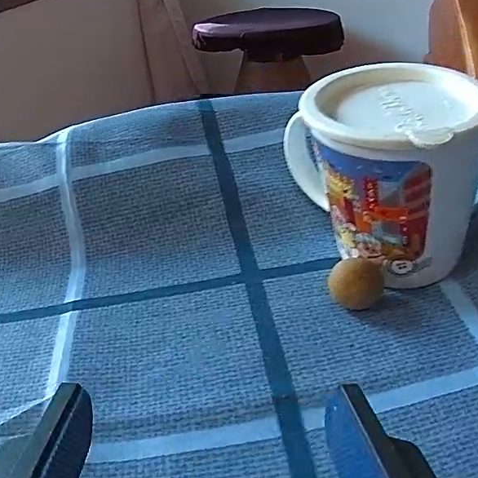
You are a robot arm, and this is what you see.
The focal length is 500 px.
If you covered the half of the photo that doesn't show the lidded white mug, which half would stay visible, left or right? Right.
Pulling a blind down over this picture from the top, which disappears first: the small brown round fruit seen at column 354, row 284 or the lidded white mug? The lidded white mug.
